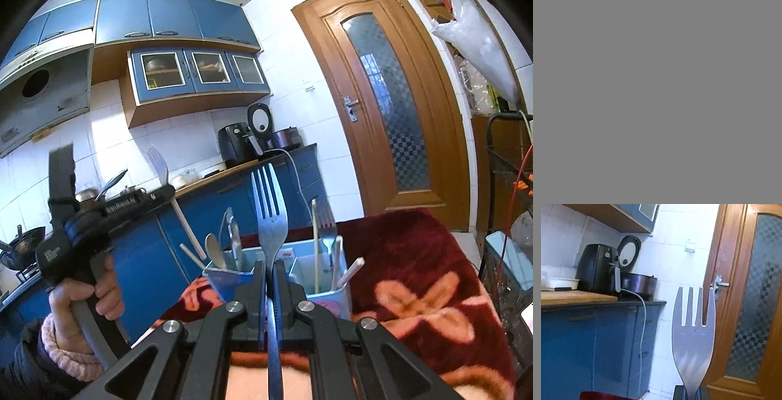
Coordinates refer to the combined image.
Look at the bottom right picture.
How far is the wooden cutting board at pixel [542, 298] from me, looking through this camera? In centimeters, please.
57.4
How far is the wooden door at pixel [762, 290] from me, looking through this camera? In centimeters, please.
130.1
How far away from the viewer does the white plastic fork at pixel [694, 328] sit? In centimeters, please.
11.7
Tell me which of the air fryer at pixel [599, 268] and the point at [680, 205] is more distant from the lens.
point at [680, 205]
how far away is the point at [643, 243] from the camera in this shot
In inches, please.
63.9
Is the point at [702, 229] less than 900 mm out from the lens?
no
